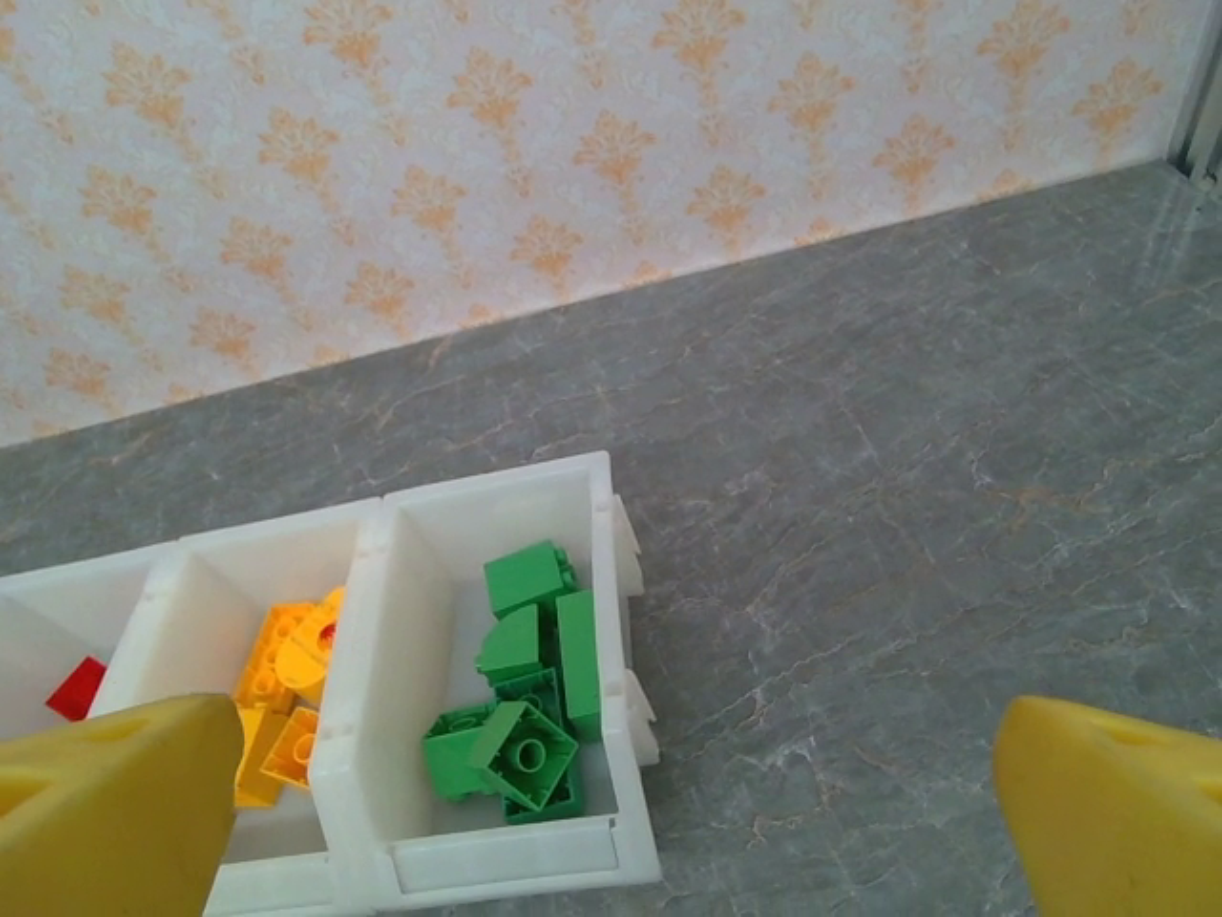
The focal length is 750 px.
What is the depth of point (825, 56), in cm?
49.9
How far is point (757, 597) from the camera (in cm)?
38.5
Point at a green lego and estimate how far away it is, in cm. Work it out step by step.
Position in the image: (575, 610)
Edge pixels: (574, 595), (584, 742)
Apparent span = √((584 − 574)² + (742 − 595)²) = 147 px
Real span ≈ 6.8 cm
Depth = focal length × real span ÷ apparent span = 750 × 6.8 ÷ 147 = 34.7 cm
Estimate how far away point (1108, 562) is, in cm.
35.1
